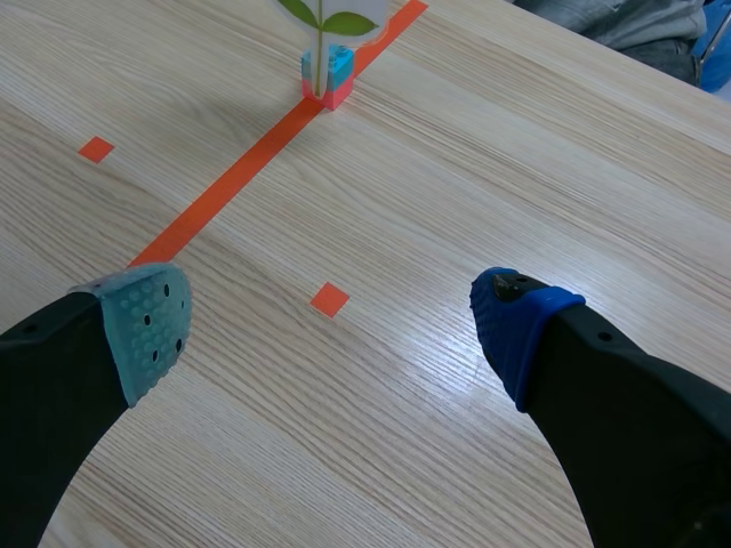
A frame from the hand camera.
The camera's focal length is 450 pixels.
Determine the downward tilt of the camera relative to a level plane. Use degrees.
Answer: 63°
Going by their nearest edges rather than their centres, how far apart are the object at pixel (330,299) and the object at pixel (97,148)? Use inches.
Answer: 7.9 inches
